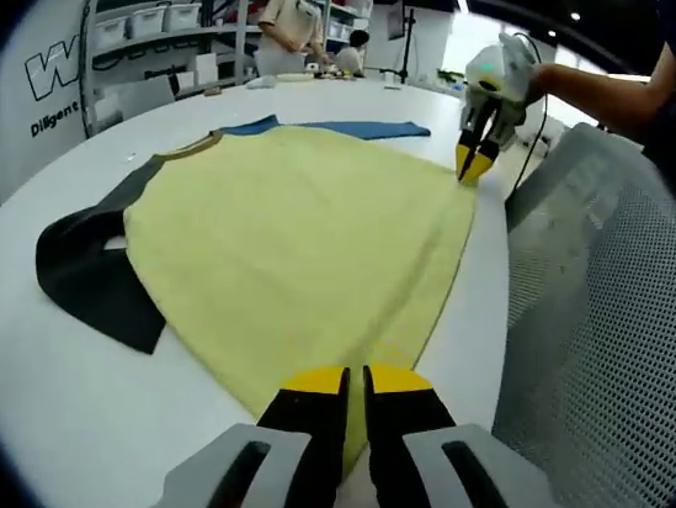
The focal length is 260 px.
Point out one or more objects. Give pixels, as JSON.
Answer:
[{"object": "counter", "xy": [58, 384]}]

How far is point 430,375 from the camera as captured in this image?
0.424 ft

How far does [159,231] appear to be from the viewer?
0.631ft

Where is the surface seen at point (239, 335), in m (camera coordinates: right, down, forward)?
(-0.058, 0.047, 0.140)

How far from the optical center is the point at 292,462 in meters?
0.048

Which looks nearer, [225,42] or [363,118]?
[363,118]

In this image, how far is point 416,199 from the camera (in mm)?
268

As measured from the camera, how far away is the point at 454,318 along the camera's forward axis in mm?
159

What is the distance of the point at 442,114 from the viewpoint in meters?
0.753

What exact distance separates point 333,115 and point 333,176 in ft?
1.129

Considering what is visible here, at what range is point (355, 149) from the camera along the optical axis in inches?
13.92

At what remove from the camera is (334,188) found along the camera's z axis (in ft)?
0.872

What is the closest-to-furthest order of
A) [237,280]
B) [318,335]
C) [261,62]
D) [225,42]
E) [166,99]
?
[318,335] < [237,280] < [261,62] < [166,99] < [225,42]

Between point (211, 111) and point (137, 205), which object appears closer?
point (137, 205)

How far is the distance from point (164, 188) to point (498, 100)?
0.415 m

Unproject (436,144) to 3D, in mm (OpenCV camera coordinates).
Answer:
(186, -209, 444)

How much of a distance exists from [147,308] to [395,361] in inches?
6.54

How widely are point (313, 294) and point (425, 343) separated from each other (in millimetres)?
77
